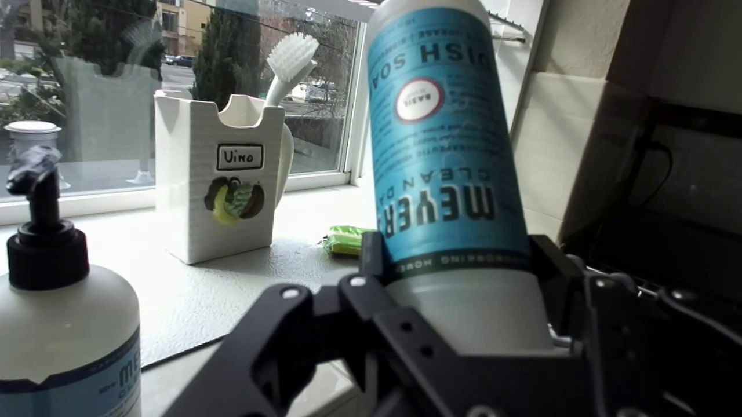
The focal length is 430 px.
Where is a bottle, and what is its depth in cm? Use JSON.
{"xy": [449, 210], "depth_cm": 13.9}
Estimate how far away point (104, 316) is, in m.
0.19
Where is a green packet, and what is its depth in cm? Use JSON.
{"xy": [341, 242], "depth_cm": 53.9}
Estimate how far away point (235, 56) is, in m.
0.75
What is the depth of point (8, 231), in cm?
49.4
